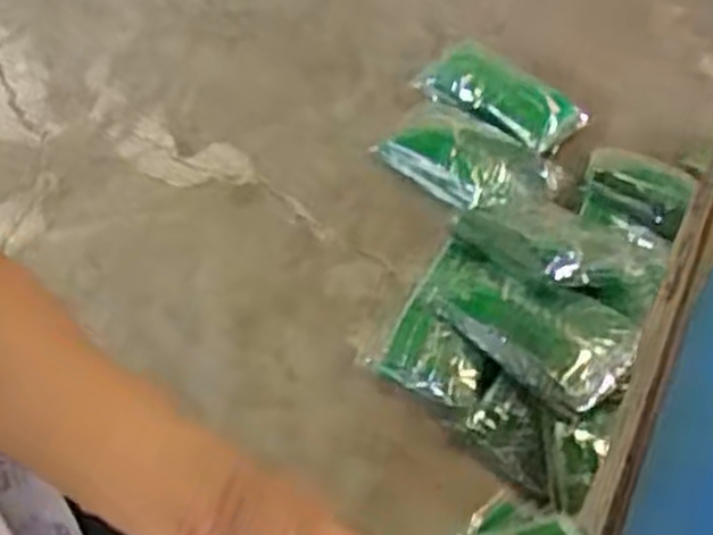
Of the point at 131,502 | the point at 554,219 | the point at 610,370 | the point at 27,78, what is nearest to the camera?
the point at 131,502

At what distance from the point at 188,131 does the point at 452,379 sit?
68.8cm

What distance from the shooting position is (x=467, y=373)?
119.6 cm

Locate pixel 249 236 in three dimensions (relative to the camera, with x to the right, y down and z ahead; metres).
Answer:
(-0.174, -0.050, 1.433)

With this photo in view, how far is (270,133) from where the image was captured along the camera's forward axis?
1522mm

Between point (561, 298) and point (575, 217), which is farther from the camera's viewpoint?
point (575, 217)

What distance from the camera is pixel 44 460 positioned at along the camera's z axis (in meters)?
0.43

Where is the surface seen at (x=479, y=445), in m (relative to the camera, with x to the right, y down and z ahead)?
(0.163, 0.237, 1.173)

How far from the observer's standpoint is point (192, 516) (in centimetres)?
40.2

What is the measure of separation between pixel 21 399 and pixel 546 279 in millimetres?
846

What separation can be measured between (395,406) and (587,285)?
0.32 meters

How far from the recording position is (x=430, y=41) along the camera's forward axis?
1.64 metres

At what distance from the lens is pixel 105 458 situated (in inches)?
16.13

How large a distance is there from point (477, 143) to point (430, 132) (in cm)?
8.4

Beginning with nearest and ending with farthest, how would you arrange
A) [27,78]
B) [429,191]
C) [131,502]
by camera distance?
[131,502] → [429,191] → [27,78]

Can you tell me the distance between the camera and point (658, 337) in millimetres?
499

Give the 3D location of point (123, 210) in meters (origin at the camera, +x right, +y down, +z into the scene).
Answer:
(-0.391, -0.095, 1.476)

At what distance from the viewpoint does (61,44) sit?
1.89 m

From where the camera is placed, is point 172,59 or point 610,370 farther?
point 172,59

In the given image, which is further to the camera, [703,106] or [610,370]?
[703,106]

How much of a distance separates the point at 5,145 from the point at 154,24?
14.15 inches

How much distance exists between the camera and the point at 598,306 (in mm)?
1170

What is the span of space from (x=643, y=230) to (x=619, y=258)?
0.17 metres
